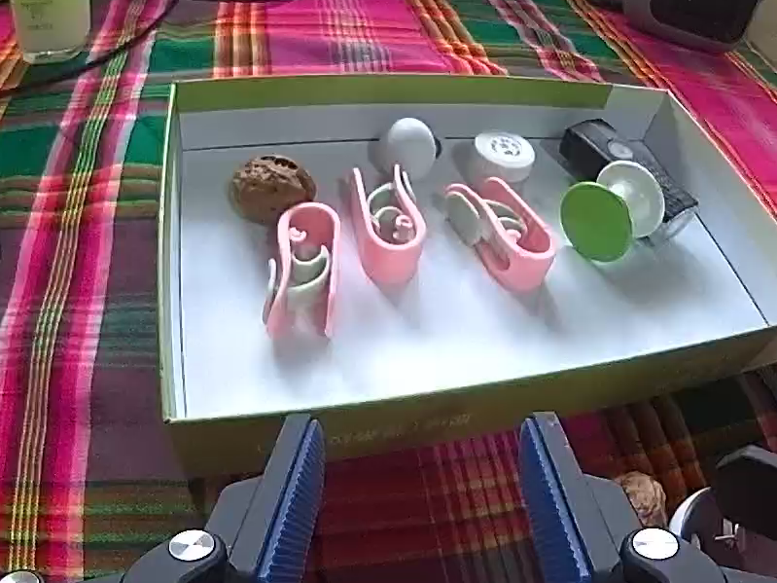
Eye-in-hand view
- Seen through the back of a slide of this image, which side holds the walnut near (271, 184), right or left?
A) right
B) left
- A) right
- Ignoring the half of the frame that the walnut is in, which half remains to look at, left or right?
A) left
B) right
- B) right
